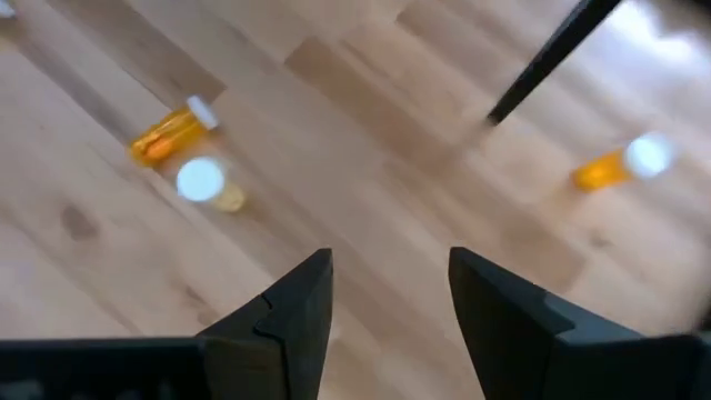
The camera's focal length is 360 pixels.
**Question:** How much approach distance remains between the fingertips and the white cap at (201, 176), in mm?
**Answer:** 111 millimeters

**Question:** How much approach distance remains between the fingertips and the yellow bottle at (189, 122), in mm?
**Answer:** 178 millimeters

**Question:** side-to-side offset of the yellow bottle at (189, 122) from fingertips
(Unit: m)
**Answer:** left by 0.14 meters

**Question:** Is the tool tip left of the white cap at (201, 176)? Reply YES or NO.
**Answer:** NO

